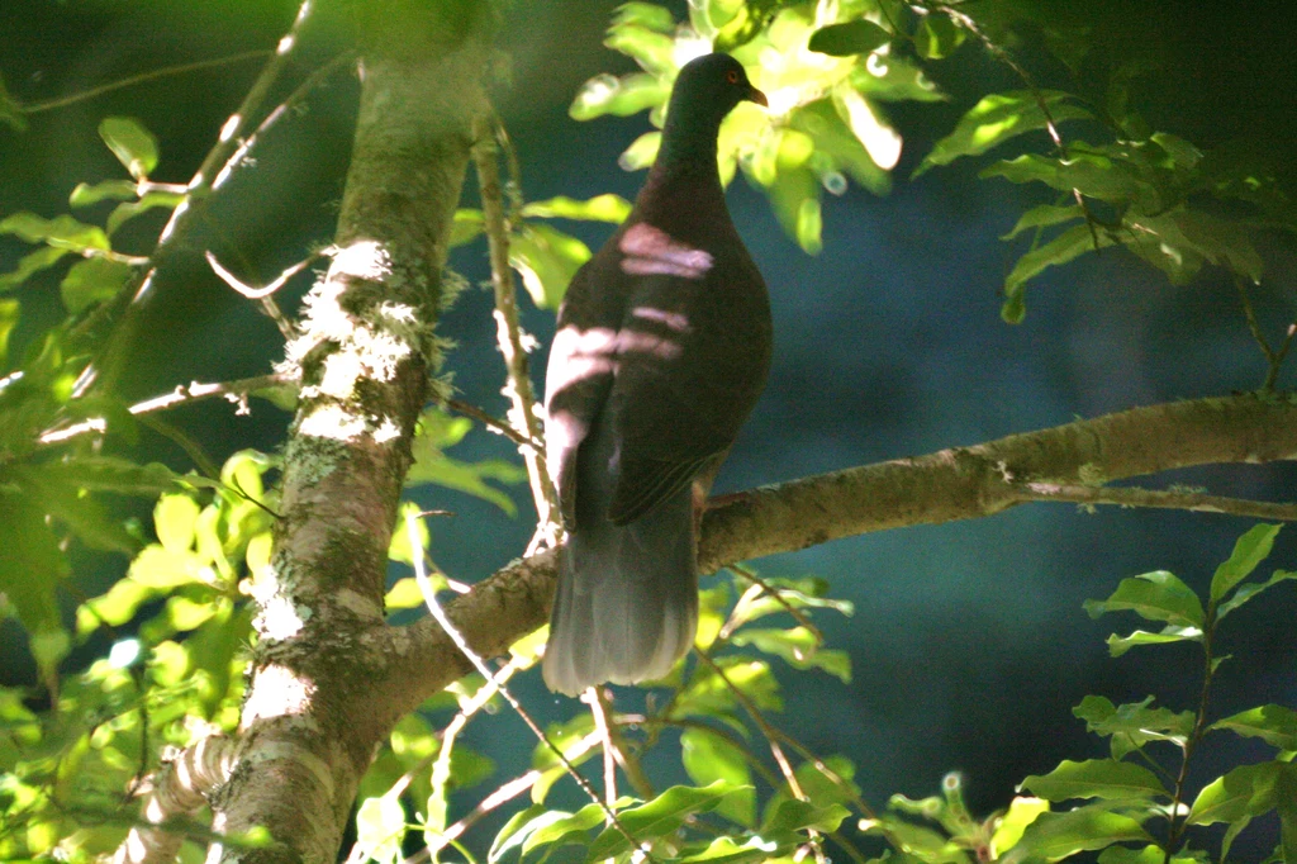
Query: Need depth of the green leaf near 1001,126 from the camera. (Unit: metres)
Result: 0.832 m
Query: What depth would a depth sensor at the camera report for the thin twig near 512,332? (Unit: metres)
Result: 0.991 m
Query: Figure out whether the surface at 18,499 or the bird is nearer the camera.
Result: the surface at 18,499
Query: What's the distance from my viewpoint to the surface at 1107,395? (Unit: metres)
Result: 1.278 m
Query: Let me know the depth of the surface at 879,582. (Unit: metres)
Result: 1.334 m
